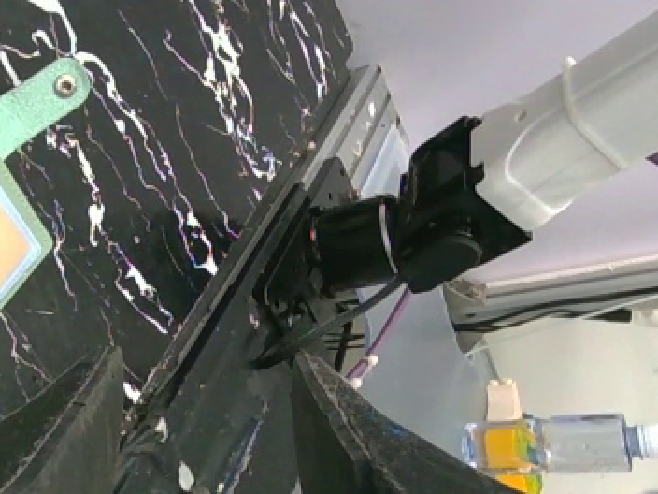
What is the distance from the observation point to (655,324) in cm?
336.9

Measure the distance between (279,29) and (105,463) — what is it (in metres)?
0.501

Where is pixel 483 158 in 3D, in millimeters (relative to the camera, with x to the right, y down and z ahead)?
(88, -51, 445)

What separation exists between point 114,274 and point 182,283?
54 millimetres

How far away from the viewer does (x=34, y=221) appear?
29.3 cm

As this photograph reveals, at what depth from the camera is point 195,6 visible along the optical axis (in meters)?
0.464

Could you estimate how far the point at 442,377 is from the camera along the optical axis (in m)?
0.775

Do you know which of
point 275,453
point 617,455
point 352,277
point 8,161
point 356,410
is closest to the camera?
point 356,410

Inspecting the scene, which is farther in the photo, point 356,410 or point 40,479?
point 356,410

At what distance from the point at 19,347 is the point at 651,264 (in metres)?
0.687

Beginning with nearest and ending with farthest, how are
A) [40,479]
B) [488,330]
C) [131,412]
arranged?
1. [40,479]
2. [131,412]
3. [488,330]

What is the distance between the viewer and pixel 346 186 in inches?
24.59

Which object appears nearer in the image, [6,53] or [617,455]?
[6,53]

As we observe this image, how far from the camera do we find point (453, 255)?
0.467 meters

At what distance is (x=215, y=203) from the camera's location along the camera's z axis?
0.438 m

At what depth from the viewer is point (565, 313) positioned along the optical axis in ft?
2.796

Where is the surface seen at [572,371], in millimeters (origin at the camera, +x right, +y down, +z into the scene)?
(1013, 527, 3241)

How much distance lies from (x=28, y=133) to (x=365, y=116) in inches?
17.61

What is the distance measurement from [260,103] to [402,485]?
0.460 metres

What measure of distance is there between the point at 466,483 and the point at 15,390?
236 mm

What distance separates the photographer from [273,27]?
56.6 centimetres

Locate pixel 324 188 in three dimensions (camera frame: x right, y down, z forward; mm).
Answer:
(-5, -46, 582)

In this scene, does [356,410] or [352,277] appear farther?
[352,277]
